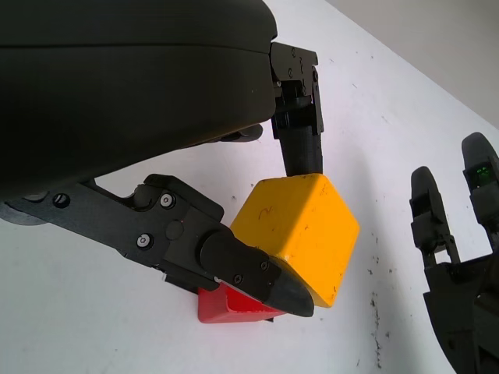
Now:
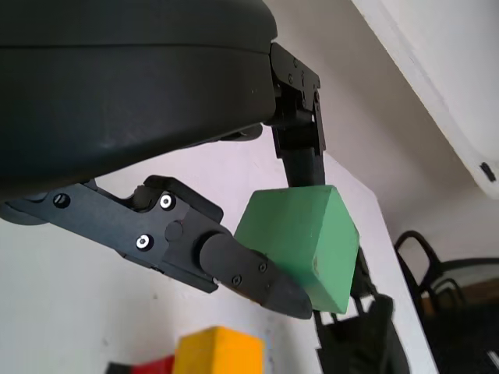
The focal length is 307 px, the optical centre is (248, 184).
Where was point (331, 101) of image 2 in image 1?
[466, 46]
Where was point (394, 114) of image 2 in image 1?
out of view
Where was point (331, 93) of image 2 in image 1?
[467, 34]
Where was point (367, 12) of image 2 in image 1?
out of view
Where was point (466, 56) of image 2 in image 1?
out of view
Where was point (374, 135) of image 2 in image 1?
out of view
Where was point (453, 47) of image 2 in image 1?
out of view
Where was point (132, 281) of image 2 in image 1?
[206, 182]
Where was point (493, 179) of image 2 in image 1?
out of view
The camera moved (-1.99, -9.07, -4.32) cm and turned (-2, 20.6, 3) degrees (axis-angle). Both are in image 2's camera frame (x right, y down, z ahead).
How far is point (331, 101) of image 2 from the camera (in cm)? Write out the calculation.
Same point in image 1: (466, 46)
Lens distortion: small
Without the rotation = (466, 46) rotated by (2, -20.6, -3) degrees = (325, 48)
Disparity in y = 48 - 101 = -53 px
Pixels from centre = 48 - 184 = -136 px
Depth = (focal length * move down - pixels from centre * move ahead) / disparity = (307 * (-9.07) - (-136) * (-4.32)) / (-53) = (-2784.49 - 587.52) / (-53) = -3372.01 / (-53) = 63.6 cm
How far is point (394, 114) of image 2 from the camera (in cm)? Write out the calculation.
Same point in image 1: out of view, so can't triangulate
Depth by eye ~ 63.9 cm
